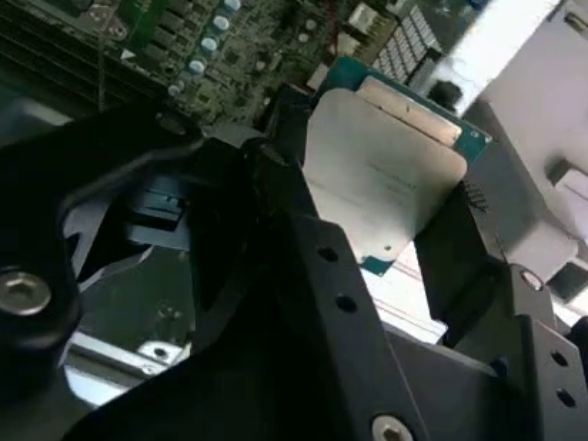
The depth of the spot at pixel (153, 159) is 10 cm.
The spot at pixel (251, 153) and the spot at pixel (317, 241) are 3 cm apart.
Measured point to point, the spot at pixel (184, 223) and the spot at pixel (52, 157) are 3 cm apart.
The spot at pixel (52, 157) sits 9 cm from the camera.
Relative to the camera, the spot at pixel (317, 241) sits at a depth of 9 cm.
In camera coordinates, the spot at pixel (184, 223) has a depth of 11 cm.
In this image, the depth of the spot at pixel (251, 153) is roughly 11 cm.
